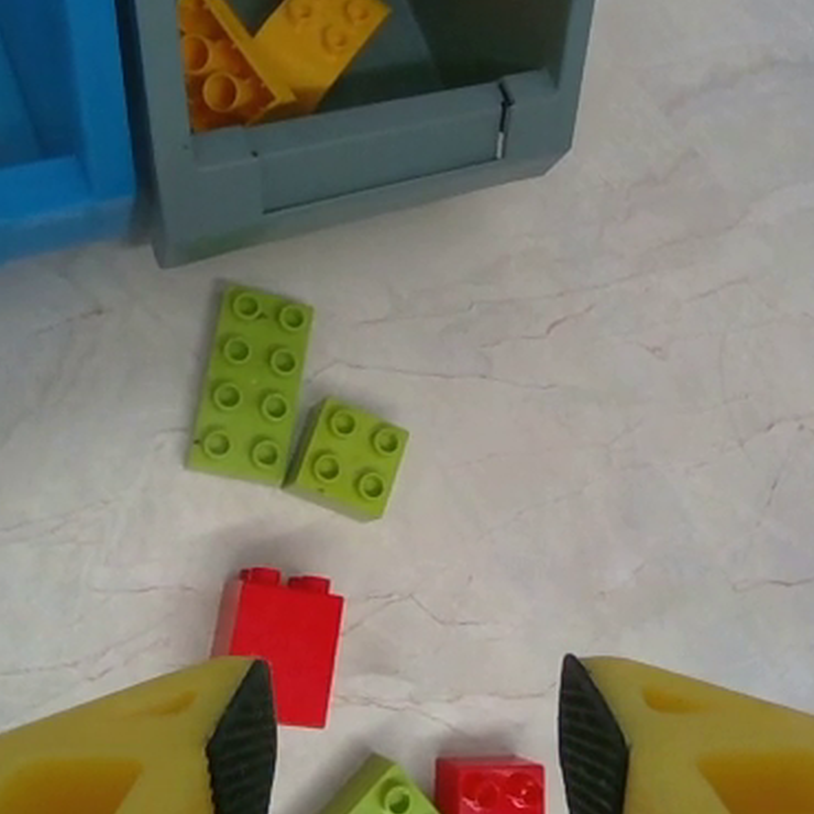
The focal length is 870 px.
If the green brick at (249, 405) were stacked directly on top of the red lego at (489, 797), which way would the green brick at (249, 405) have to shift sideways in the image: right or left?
right
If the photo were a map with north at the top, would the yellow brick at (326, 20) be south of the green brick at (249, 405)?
no
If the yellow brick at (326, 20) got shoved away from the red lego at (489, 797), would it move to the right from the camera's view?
no
